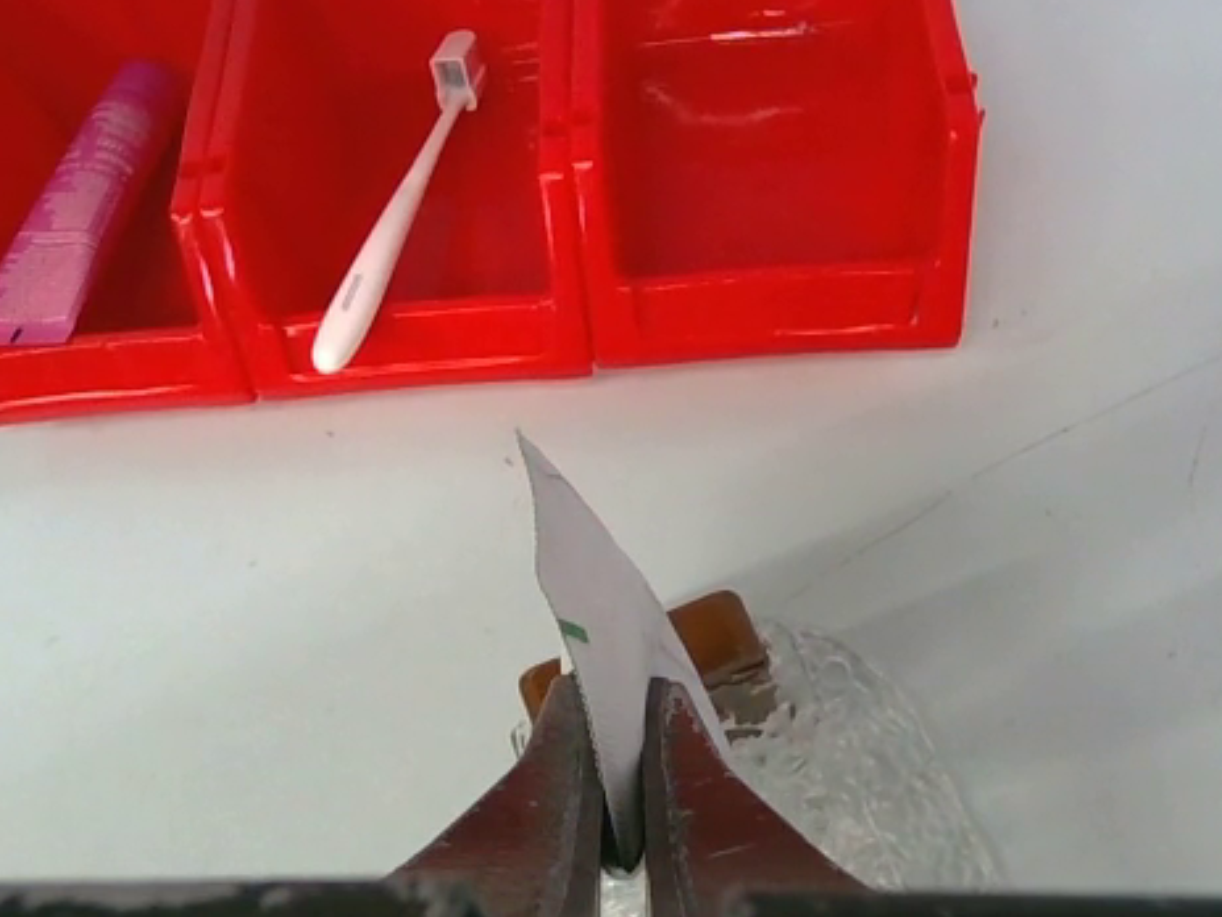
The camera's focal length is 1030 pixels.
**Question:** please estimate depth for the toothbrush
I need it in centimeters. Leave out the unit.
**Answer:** 40.5

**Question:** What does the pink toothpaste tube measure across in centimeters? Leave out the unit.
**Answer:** 3.1

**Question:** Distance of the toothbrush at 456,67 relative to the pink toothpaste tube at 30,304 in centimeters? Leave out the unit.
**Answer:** 18.5

